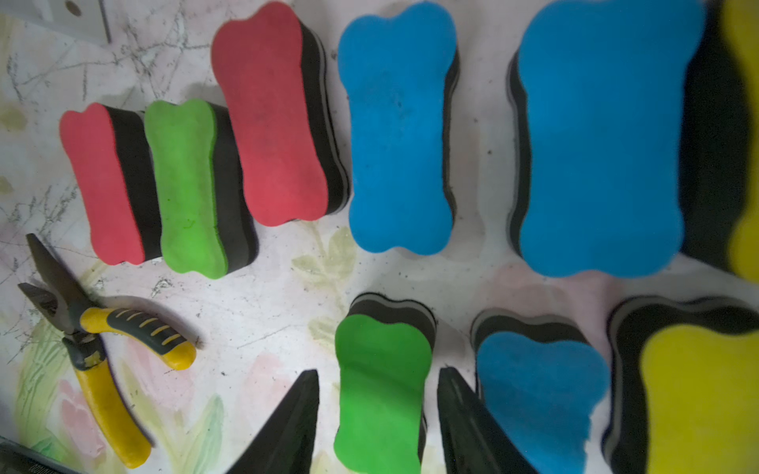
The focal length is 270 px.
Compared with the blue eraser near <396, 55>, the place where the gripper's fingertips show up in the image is lower.
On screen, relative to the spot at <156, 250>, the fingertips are lower.
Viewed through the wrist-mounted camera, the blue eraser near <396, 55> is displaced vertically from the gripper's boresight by 0.097 m up.
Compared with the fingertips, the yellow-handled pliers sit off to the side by 0.205 m left.
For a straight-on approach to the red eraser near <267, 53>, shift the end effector 0.039 m left and 0.099 m up.
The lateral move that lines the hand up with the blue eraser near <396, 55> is 0.006 m right.
